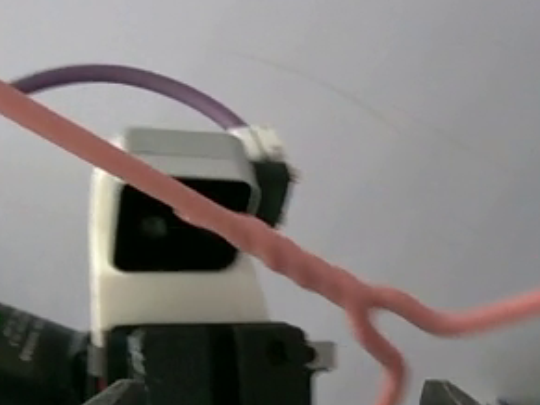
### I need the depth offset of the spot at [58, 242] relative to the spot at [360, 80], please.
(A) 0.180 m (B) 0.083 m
B

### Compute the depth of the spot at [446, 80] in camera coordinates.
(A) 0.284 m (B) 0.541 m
B

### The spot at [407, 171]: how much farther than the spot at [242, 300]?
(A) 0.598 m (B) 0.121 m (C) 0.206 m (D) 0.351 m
D

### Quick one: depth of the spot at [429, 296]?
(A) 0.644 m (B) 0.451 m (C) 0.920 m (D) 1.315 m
A

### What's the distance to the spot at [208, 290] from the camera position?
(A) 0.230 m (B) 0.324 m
A

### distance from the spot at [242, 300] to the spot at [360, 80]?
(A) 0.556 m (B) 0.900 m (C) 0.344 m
C

